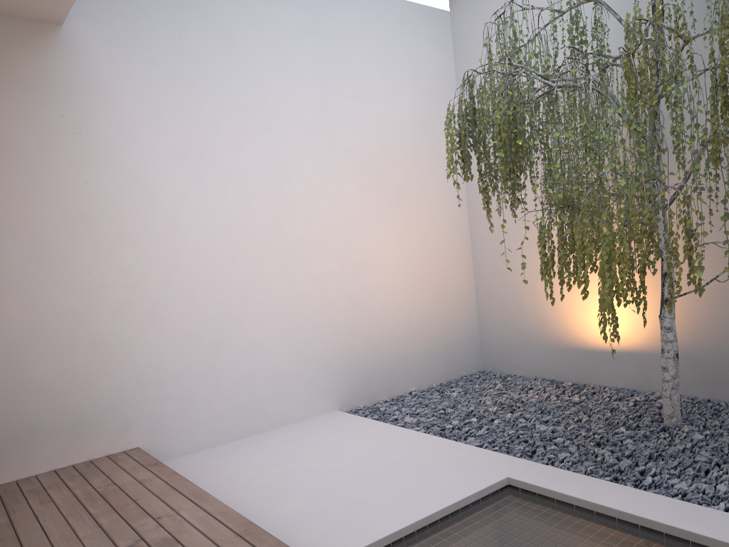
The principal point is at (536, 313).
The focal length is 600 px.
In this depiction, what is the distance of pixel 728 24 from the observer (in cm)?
237

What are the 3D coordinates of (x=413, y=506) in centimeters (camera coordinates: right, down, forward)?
(-53, 88, 275)

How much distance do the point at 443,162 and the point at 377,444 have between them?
8.66ft

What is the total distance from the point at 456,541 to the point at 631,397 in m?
2.06

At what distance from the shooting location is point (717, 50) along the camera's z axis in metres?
3.65

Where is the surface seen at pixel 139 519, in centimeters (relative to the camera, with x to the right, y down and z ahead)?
(-166, 88, 256)

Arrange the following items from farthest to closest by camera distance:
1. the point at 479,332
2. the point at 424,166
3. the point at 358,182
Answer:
1. the point at 479,332
2. the point at 424,166
3. the point at 358,182

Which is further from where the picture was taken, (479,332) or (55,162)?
(479,332)

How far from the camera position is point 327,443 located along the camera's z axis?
3.81 meters

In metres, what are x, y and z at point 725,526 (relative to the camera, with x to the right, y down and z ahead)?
(0.75, 0.81, 2.29)

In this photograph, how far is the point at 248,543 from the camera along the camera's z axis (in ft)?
7.36

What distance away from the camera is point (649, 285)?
4.24m

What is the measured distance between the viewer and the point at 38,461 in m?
3.32

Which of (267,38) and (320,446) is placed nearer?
(320,446)

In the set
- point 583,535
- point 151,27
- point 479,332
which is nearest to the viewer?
point 583,535

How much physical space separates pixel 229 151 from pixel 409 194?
1426mm

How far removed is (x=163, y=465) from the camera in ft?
10.7

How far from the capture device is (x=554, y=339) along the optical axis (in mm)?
4953

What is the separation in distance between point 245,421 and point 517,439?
1.94 metres

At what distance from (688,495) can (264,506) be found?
6.60ft

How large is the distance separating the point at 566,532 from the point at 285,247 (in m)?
2.98

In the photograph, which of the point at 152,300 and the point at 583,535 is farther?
the point at 152,300

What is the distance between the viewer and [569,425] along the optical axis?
3777 millimetres
